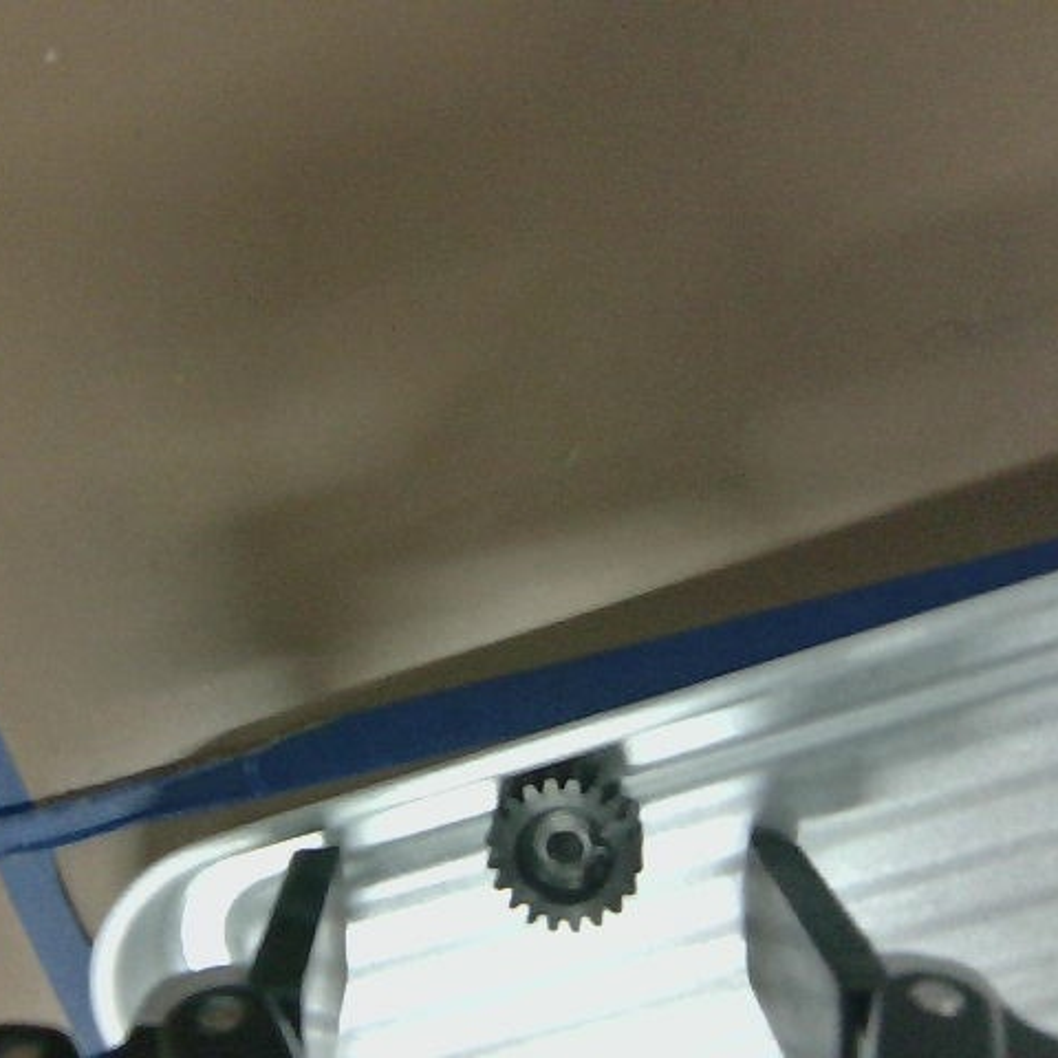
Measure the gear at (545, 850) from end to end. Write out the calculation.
True size ≈ 2.1 cm
Edges: (490, 850), (640, 850)
Size in the image = 640 - 490 = 150 px
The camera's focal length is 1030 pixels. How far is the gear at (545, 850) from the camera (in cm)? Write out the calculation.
Distance = focal length × true size / size in the image = 1030 × 2.1 / 150 = 14.4 cm
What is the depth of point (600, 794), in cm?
14.5
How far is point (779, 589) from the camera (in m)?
0.15
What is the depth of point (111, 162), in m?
0.13
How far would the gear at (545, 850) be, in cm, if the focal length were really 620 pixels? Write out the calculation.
Distance = focal length × true size / size in the image = 620 × 2.1 / 150 = 8.7 cm
